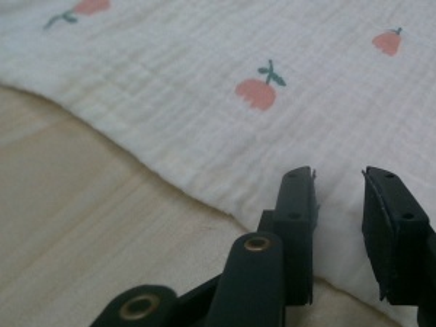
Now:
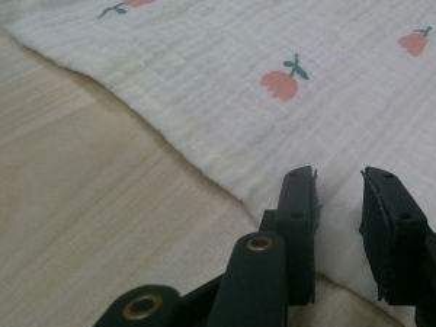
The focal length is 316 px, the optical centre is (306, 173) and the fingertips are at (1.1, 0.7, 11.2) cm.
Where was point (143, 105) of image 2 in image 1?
[108, 124]
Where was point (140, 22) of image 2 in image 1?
[94, 32]
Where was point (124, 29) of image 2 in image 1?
[77, 41]
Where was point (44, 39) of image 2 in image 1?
out of view
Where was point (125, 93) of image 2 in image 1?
[86, 113]
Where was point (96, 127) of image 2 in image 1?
[55, 152]
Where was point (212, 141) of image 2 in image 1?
[190, 157]
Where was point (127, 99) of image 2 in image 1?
[88, 119]
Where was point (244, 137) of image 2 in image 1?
[224, 150]
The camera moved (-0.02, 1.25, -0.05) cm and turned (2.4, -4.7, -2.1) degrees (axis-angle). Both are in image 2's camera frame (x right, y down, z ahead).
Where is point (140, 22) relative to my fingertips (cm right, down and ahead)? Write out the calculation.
Match in image 1: (94, 32)
Lens distortion: small
Without the rotation = (94, 32) rotated by (-2.4, 4.7, 2.1) degrees = (138, 47)
Disparity in y = 47 - 22 = 25 px
Pixels from centre = 47 - 173 = -126 px
Depth = (focal length × move down - pixels from centre × move ahead) / disparity = (316 × 1.25 - (-126) × (-0.05)) / 25 = (395 - 6.3) / 25 = 388.7 / 25 = 15.5 cm
Right of the camera ≈ -8.2 cm
Down from the camera ≈ -7.6 cm
From the fingertips = (right, down, depth) - fingertips = (-8.2, -7.6, 15.5) - (1.1, 0.7, 11.2) = (-9.3, -8.3, 4.3) cm
Is that point where the fingertips would close? no
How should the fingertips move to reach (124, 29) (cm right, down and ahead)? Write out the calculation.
Match in image 1: (77, 41)
Lens distortion: small
Without the rotation = (77, 41) rotated by (-2.4, 4.7, 2.1) degrees = (122, 55)
Disparity in y = 55 - 29 = 26 px
Pixels from centre = 55 - 173 = -118 px
Depth = (focal length × move down - pixels from centre × move ahead) / disparity = (316 × 1.25 - (-118) × (-0.05)) / 26 = (395 - 5.9) / 26 = 389.1 / 26 = 15.0 cm
Right of the camera ≈ -8.8 cm
Down from the camera ≈ -6.9 cm
From the fingertips = (right, down, depth) - fingertips = (-8.8, -6.9, 15.0) - (1.1, 0.7, 11.2) = (-9.9, -7.6, 3.8) cm
Is that point where the fingertips would close? no
